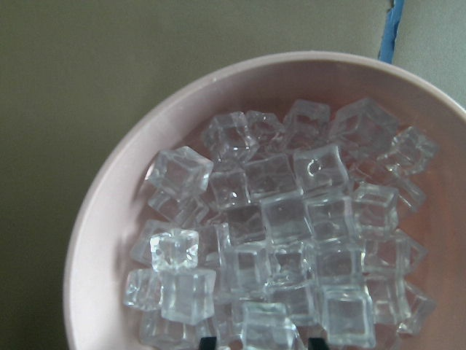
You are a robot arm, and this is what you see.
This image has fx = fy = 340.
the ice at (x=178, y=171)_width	1.2 in
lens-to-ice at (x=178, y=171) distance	6.7 in
